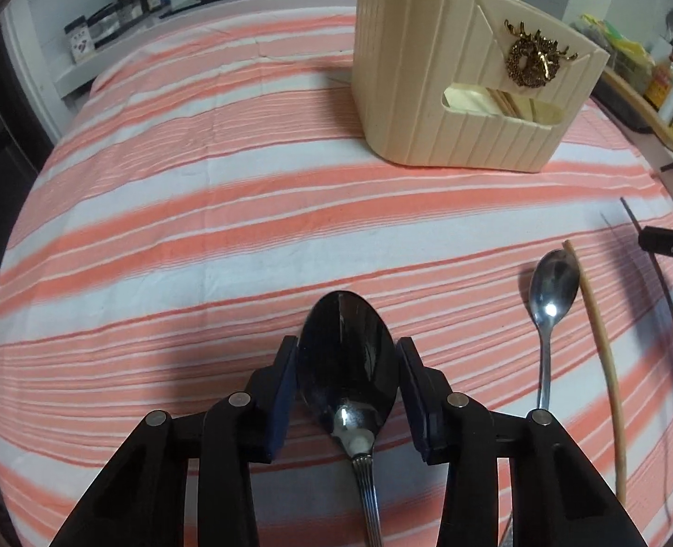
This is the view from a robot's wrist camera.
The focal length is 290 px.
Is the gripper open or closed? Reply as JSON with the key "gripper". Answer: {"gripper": "open"}
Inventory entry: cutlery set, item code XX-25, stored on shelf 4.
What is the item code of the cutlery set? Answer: XX-25
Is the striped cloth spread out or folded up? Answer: Spread out
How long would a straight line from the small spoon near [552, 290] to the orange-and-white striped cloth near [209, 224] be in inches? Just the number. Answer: 7.7
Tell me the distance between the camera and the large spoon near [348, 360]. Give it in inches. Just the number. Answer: 3.8
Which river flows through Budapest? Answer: The Danube
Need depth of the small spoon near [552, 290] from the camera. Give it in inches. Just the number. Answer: 4.9
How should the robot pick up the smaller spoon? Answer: Grip it gently by the handle and lift it straight up so it doesn't drag the cloth.
